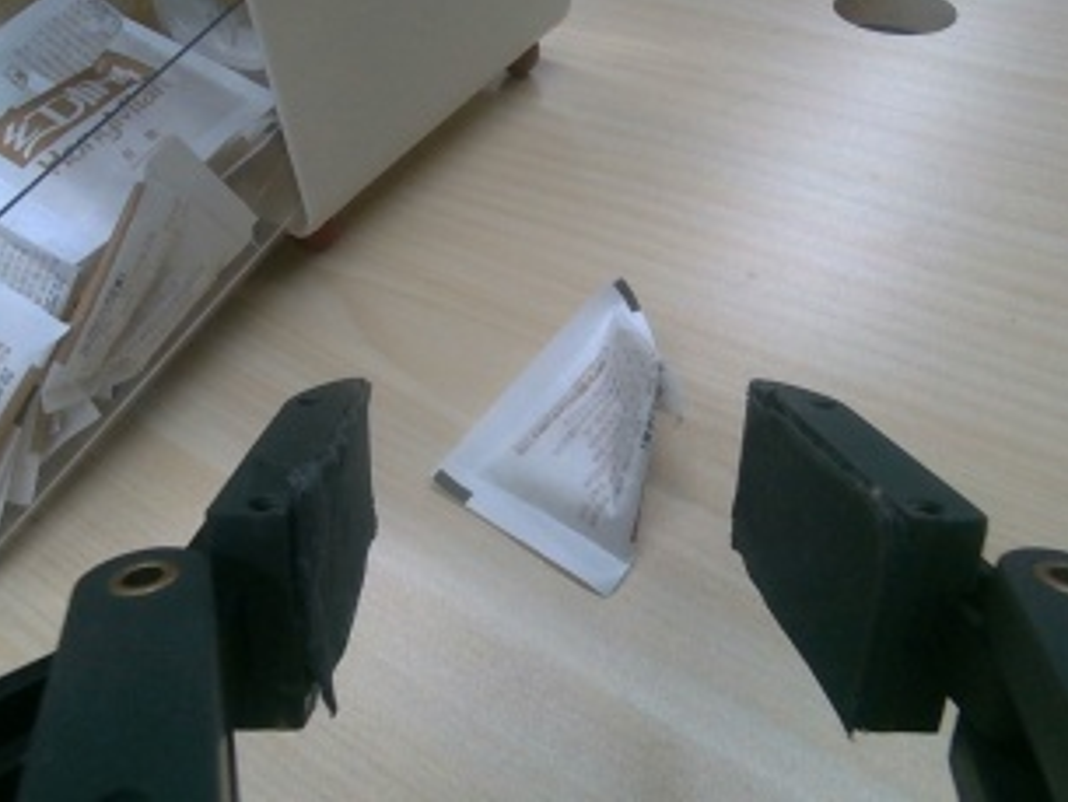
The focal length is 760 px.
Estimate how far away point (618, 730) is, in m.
0.144
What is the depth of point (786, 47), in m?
0.309
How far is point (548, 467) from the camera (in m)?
0.175
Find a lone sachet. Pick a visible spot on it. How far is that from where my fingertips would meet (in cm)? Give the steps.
Where the fingertips would meet: pixel (544, 440), depth: about 11.2 cm
Lone sachet: pixel (569, 439), depth: about 17.6 cm
Forward = object depth - fingertip depth = 17.6 - 11.2 = 6.4 cm
Right of the fingertips: about 1.1 cm
Down from the fingertips: about 0.5 cm
Distance = sqrt(forward^2 + right^2 + down^2) = sqrt(6.4^2 + 1.1^2 + 0.5^2) = 6.5 cm
